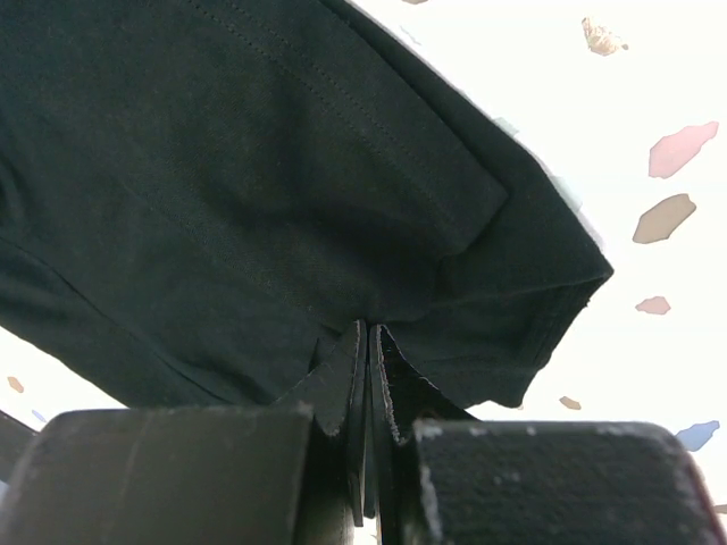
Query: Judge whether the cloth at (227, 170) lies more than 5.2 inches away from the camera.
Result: yep
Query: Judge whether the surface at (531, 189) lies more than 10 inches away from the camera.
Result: nope
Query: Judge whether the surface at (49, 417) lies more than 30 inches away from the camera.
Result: nope
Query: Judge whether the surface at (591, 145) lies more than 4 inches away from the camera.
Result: yep
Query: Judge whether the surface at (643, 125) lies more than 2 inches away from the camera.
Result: yep
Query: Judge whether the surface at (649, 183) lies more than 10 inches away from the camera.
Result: nope
